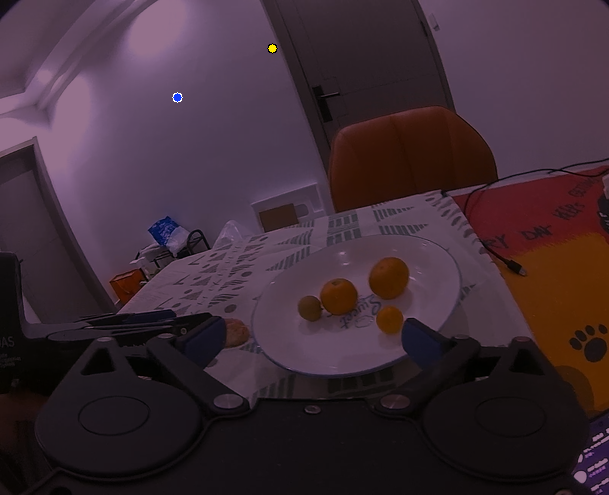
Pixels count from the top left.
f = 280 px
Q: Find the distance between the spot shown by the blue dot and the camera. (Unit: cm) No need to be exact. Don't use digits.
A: One hundred fifty-seven centimetres.
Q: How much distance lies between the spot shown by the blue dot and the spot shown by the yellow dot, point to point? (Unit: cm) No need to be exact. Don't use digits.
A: Seventy-two centimetres.
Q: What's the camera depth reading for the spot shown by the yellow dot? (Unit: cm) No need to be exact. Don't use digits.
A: One hundred thirty-nine centimetres.
